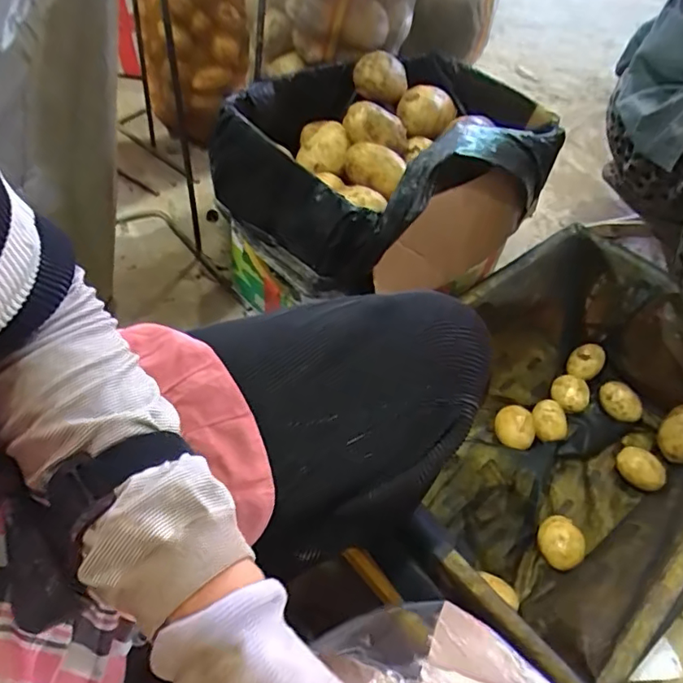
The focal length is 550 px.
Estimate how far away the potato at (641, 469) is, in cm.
81.8
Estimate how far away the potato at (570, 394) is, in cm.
89.5
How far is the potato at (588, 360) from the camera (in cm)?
92.9
